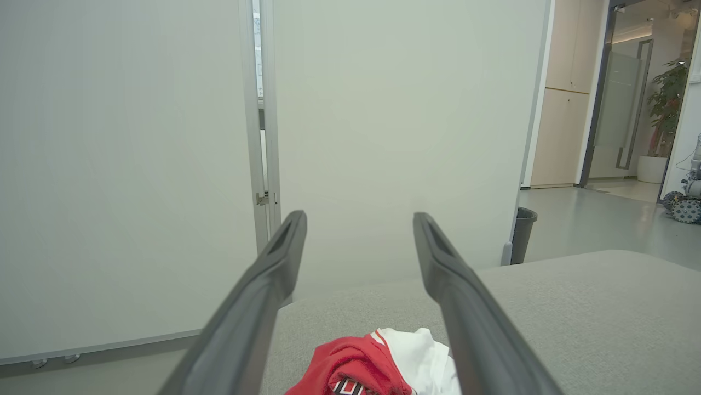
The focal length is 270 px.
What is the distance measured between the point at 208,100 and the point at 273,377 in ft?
2.209

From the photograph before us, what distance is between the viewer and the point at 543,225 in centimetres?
225.2

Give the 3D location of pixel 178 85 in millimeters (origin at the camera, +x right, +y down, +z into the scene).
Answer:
(-444, -288, 680)

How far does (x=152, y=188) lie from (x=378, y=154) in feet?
2.196

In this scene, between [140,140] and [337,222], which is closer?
[140,140]

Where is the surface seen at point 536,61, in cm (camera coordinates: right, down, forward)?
(71.7, -51.8, 99.9)

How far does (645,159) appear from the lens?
3.479 metres

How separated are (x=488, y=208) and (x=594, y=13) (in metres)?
3.660

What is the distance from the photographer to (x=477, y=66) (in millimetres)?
931

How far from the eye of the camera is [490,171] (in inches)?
41.45

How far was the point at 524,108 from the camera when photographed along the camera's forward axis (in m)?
1.038

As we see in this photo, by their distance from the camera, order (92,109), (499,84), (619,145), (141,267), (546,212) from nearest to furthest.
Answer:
1. (92,109)
2. (141,267)
3. (499,84)
4. (546,212)
5. (619,145)

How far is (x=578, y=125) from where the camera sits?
3.278 m

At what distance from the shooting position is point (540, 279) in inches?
22.73

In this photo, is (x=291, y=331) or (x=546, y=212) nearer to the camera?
(x=291, y=331)

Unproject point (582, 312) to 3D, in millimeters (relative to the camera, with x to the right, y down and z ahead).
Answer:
(421, 210, 464)

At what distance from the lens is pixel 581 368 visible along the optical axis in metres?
0.353

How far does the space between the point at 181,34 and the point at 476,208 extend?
112.1 centimetres

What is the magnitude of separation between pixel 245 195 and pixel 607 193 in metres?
4.277

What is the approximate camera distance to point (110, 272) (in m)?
0.726

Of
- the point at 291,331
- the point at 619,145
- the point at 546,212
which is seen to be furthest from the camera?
the point at 619,145

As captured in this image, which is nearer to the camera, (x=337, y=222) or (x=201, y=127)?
(x=201, y=127)

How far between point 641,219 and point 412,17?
121.39 inches
